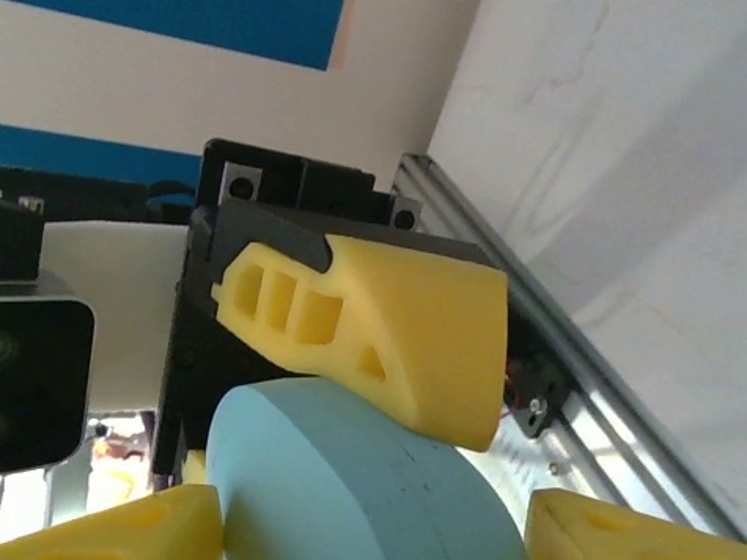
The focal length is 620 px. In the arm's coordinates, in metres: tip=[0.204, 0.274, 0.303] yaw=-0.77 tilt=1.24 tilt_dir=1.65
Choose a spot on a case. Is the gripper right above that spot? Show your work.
Case: at (354, 545)
Where the gripper would land: (375, 514)
Offset right in the picture ≈ 0.018 m, ignoring height (the point only appears left of the landing spot because of the viewpoint)
Offset up in the picture ≈ -0.001 m
Picture right, in the arm's axes = (cos(yaw), sin(yaw)) = (cos(-0.77), sin(-0.77)) = (0.718, -0.696)
Picture up, in the arm's axes = (-sin(yaw), cos(yaw)) = (0.696, 0.718)
Move = offset right × picture right + offset up × picture up = 0.018 × (0.718, -0.696) + (-0.001) × (0.696, 0.718) = (0.012, -0.013) m
Goal = tip + move = (0.204, 0.274) + (0.012, -0.013) = (0.216, 0.261) m
Length of the move = √(0.012² + (-0.013)²) = 0.018 m
Lined up (within 0.02 m)? 0.018 < 0.02, so yes
